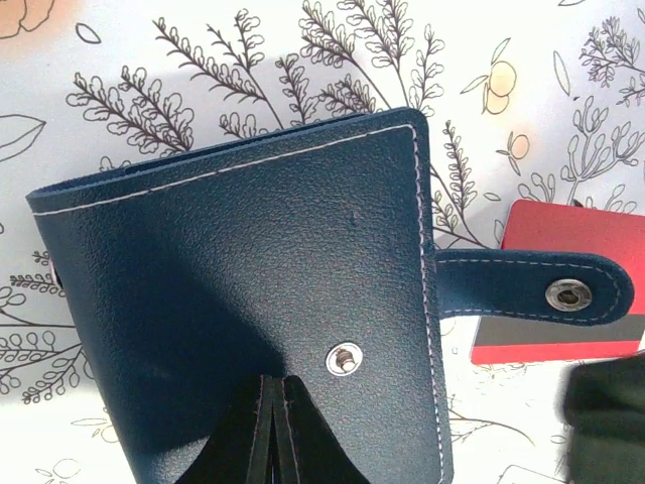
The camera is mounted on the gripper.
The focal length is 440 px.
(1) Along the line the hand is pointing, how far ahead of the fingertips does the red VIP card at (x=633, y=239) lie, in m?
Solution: ~0.066 meters.
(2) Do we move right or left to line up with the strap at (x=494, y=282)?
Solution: Right.
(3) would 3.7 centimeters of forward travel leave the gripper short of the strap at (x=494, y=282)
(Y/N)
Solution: N.
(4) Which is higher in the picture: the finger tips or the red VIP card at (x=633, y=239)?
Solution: The red VIP card at (x=633, y=239).
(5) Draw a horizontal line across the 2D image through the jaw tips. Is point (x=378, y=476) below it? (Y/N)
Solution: Y.
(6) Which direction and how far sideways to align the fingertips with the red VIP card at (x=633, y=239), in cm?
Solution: Right: 12.5 centimeters.
